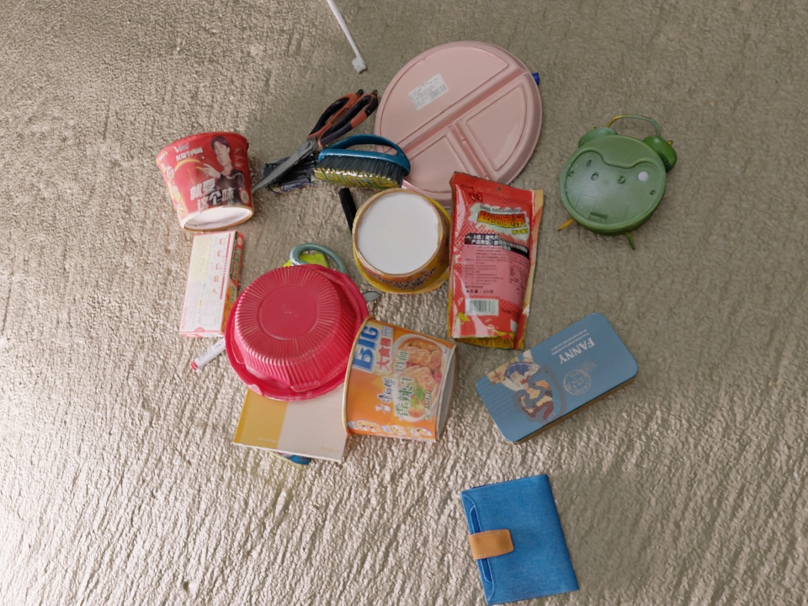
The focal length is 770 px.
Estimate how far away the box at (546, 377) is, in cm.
89.3
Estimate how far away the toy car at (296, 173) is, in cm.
111.8
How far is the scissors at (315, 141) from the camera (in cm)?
109.9
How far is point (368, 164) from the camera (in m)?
1.012
